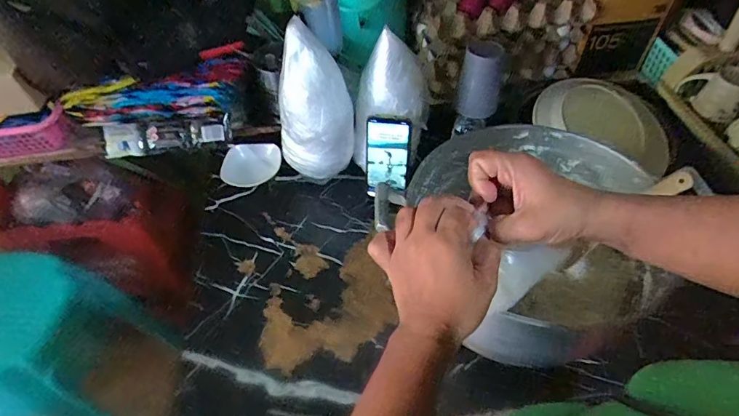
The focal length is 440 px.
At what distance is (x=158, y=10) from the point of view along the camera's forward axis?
73.0 centimetres

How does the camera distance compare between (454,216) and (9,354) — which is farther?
(9,354)

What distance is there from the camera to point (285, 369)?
2.004 ft

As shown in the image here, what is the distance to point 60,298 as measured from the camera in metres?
0.970

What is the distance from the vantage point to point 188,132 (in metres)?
0.863

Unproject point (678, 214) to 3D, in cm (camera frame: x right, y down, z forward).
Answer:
(22.7, 0.5, 32.4)

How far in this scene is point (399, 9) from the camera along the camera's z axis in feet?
2.853

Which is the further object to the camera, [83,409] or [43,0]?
[83,409]

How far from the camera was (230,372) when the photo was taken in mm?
618

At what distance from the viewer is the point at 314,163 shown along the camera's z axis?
0.788m

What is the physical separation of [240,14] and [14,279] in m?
0.739

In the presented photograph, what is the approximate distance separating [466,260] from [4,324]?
0.994m

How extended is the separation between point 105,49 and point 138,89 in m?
0.082

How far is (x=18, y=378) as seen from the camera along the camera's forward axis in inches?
34.81

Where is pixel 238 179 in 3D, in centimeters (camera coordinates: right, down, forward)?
(-25.6, -5.6, 86.2)

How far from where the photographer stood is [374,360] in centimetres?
62.0

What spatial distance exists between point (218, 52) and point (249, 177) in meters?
0.233

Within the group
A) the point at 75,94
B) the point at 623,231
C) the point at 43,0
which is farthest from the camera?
the point at 75,94

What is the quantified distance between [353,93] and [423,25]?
228 mm

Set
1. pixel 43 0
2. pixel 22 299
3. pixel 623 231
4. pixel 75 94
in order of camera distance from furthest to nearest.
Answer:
pixel 22 299, pixel 75 94, pixel 43 0, pixel 623 231

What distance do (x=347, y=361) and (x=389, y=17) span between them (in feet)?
2.179

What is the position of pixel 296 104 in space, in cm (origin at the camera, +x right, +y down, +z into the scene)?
(-11.5, -16.2, 68.9)

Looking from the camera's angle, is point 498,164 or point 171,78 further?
point 171,78
